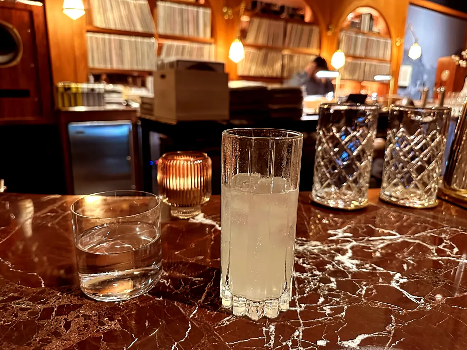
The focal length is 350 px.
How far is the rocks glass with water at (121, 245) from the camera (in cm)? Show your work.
Edge pixels: (115, 190), (115, 301)
True size ≈ 16.7 cm
Apparent size = 301 - 190 = 111 px
Depth = focal length * true size / apparent size = 350 * 16.7 / 111 = 52.7 cm
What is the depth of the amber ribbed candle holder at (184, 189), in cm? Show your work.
Edge pixels: (184, 151), (184, 219)
True size ≈ 16.7 cm
Apparent size = 219 - 151 = 68 px
Depth = focal length * true size / apparent size = 350 * 16.7 / 68 = 86.0 cm
